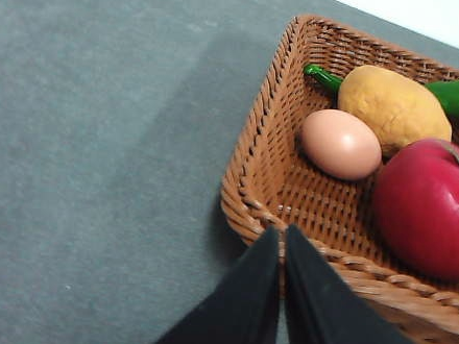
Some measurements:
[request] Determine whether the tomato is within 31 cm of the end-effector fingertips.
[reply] yes
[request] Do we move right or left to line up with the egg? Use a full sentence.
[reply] The egg lies to the gripper's right.
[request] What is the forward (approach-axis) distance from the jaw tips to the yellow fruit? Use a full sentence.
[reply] The fingertips would draw level with the yellow fruit after a forward move of 22.0 cm.
